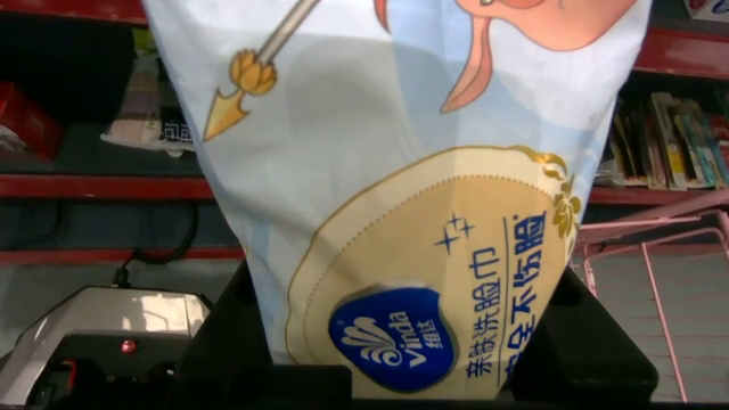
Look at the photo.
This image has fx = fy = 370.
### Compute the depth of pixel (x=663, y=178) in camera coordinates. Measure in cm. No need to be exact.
approximately 81 centimeters

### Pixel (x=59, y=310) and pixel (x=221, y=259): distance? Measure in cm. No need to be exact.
approximately 36 centimeters

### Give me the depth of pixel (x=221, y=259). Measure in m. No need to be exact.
approximately 1.02 meters

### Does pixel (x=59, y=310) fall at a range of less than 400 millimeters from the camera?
no

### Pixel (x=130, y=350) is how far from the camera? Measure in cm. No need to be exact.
approximately 83 centimeters

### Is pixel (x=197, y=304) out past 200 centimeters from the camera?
no

